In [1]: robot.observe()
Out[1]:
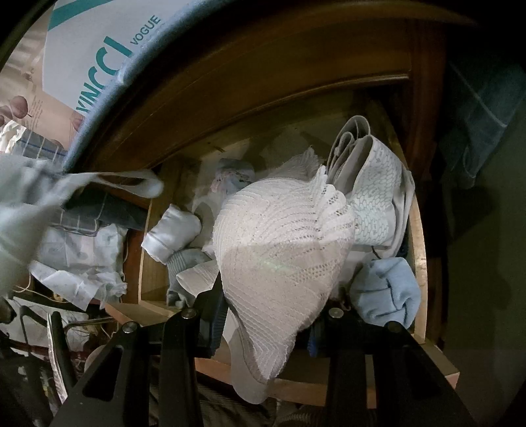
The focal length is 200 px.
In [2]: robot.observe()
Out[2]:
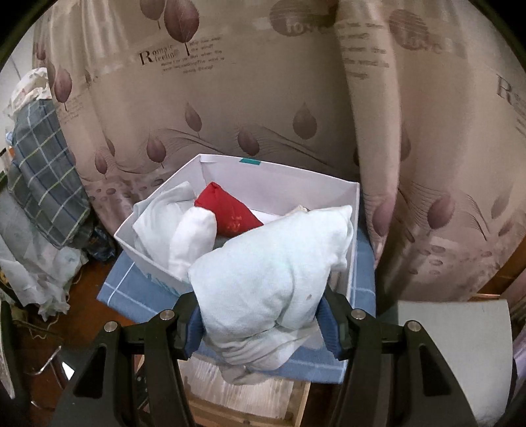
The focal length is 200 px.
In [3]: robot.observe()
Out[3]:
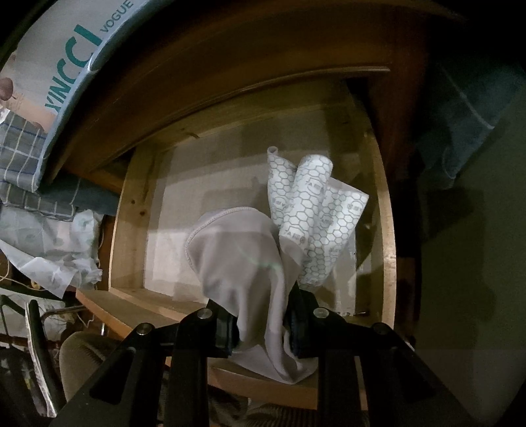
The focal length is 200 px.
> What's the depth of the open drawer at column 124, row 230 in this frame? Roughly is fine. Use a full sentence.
From the viewpoint of this photo, the open drawer at column 124, row 230 is 11in away.
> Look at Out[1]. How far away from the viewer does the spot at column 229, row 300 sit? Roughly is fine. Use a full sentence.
From where the picture was taken, the spot at column 229, row 300 is about 4in away.
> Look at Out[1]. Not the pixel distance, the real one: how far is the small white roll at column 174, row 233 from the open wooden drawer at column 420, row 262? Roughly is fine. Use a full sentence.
The distance from the small white roll at column 174, row 233 to the open wooden drawer at column 420, row 262 is 12in.
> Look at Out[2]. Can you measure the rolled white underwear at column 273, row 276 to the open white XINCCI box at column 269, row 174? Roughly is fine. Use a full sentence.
Measured in 3D, the distance from the rolled white underwear at column 273, row 276 to the open white XINCCI box at column 269, row 174 is 11in.
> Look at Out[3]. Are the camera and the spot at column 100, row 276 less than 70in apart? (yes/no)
yes
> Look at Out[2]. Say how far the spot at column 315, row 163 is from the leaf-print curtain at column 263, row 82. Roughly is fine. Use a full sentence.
The 3D distance between the spot at column 315, row 163 and the leaf-print curtain at column 263, row 82 comes to 9in.
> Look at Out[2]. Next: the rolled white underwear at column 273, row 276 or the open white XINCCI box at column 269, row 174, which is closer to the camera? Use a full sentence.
In the comparison between the rolled white underwear at column 273, row 276 and the open white XINCCI box at column 269, row 174, the closer to the camera is the rolled white underwear.
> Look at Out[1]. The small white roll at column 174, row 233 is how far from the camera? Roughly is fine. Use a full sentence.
The distance between the camera and the small white roll at column 174, row 233 comes out to 11in.
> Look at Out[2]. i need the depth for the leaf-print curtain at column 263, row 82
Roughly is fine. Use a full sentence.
Along the camera's viewing axis, the leaf-print curtain at column 263, row 82 is 13in out.
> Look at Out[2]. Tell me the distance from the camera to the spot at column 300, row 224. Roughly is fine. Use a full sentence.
The image puts the spot at column 300, row 224 at a depth of 4in.
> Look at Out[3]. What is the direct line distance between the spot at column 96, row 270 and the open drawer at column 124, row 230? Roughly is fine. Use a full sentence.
The distance from the spot at column 96, row 270 to the open drawer at column 124, row 230 is 35in.
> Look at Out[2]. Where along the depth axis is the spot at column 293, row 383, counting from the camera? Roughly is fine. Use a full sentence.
The spot at column 293, row 383 lies at roughly 14in from the camera.
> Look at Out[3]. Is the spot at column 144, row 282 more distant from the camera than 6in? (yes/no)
yes
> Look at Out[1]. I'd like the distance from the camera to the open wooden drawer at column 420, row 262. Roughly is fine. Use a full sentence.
The open wooden drawer at column 420, row 262 has a depth from the camera of 5in.
